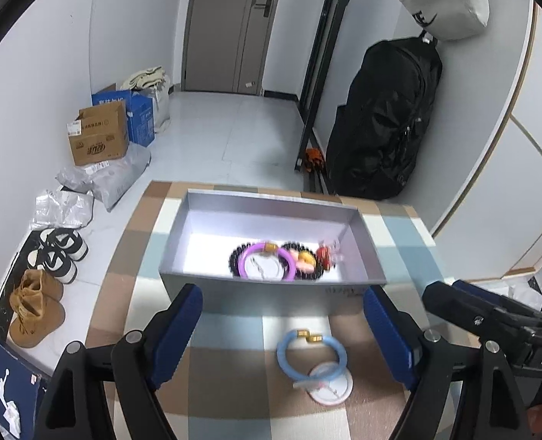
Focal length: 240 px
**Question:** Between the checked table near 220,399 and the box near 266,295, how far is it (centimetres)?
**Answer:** Looks like 9.4 cm.

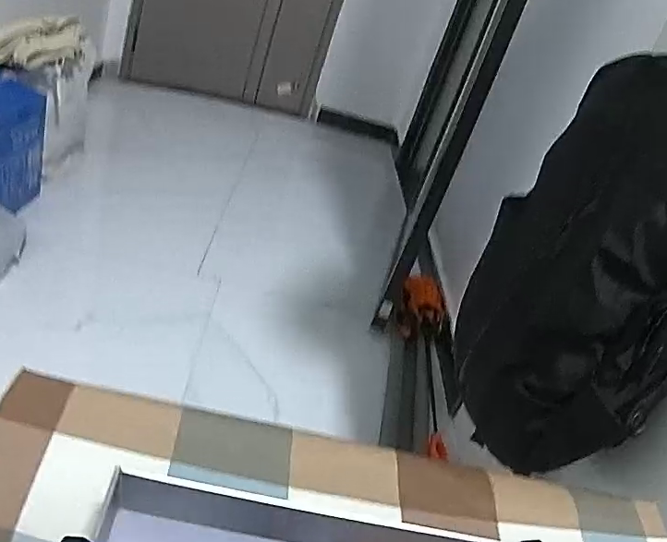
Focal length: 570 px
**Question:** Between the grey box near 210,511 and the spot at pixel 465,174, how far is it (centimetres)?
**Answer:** Looks like 123.4 cm.

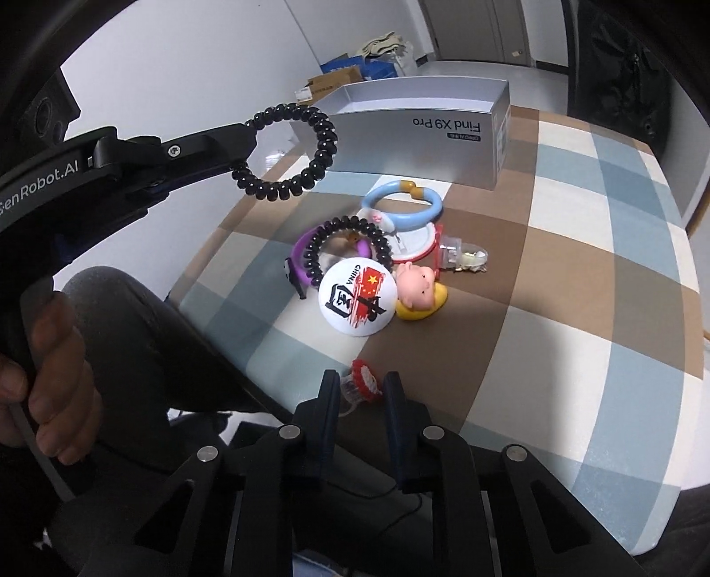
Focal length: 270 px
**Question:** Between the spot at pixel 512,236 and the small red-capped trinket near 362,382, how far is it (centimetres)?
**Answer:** Looks like 12.1 cm.

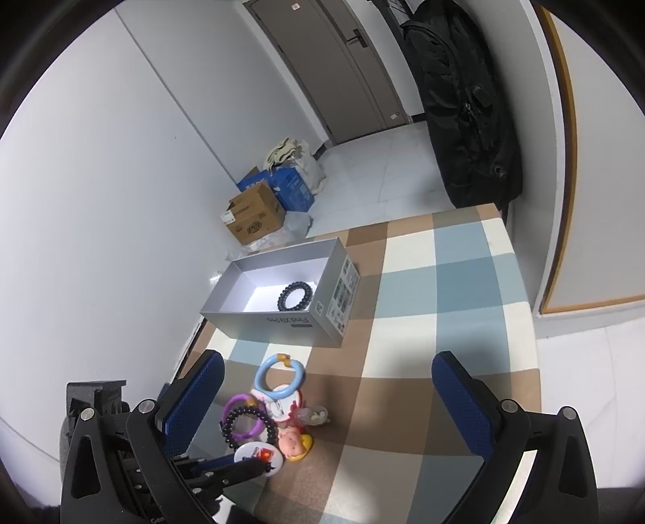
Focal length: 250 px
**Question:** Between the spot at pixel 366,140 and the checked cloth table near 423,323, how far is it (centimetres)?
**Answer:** Looks like 232.4 cm.

